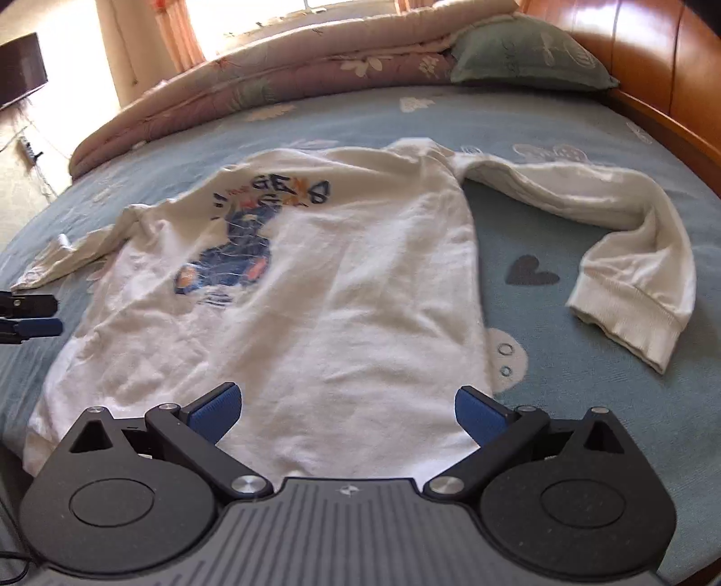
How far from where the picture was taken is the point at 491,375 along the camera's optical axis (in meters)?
0.177

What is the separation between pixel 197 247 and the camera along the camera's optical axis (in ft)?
1.026

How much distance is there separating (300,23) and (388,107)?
2.056 metres

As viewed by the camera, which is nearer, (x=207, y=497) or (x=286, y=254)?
(x=207, y=497)

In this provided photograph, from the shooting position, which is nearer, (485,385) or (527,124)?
(485,385)

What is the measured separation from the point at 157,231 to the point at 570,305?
0.437 m

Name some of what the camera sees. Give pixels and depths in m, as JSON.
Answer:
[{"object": "dark heart", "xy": [531, 270], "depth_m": 0.221}, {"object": "rolled pinkish quilt", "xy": [252, 90], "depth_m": 0.821}, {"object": "light blue bed sheet", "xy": [563, 149], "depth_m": 0.371}, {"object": "ribbed cuff", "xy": [631, 320], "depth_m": 0.165}, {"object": "grey-green pillow", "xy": [531, 54], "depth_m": 0.528}, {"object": "white sweatshirt", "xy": [325, 288], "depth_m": 0.242}]

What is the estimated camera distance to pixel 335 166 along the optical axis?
1.066 ft

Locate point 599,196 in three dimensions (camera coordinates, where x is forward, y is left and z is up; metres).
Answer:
(0.233, -0.228, 0.105)

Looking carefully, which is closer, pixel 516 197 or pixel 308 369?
pixel 308 369

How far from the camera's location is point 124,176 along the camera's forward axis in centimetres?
67.6

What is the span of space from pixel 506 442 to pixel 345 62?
3.281 ft

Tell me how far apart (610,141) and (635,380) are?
0.478m

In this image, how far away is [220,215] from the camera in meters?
0.361

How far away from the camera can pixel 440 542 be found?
4.0 cm

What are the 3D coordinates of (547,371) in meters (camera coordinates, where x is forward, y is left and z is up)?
(0.169, -0.113, -0.035)

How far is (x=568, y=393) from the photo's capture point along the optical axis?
6.15 inches

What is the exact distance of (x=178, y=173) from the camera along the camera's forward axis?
54.7cm
